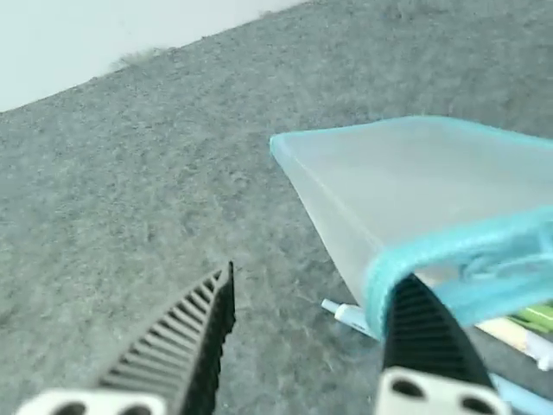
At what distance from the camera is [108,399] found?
72mm

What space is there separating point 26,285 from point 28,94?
191mm

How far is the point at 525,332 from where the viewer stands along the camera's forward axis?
18.9cm

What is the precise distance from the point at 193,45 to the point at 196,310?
322 millimetres

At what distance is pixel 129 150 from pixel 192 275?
12.6 centimetres

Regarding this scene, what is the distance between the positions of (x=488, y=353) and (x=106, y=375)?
0.612ft

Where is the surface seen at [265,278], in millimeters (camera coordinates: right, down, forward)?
(-6, 40, 231)

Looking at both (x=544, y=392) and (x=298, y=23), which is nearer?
(x=544, y=392)

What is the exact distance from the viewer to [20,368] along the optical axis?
22.6cm

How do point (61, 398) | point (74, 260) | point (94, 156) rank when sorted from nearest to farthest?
1. point (61, 398)
2. point (74, 260)
3. point (94, 156)

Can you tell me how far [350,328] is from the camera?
0.211 metres

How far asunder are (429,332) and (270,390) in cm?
13.8

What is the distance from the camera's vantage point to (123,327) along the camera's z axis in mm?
230

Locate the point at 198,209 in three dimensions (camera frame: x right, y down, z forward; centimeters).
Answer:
(-5.2, -0.1, 26.4)

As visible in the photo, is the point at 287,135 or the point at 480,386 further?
the point at 287,135

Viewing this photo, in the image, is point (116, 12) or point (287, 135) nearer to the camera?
point (287, 135)

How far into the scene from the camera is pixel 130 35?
35.0cm

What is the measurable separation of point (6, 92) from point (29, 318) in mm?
216

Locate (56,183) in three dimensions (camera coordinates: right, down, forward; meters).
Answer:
(-0.167, -0.021, 0.299)

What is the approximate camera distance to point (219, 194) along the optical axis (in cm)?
26.7

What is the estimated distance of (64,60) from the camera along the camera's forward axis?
34.5 cm

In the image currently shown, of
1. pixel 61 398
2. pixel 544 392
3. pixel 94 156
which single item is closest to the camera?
pixel 61 398

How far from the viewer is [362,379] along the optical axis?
0.198m
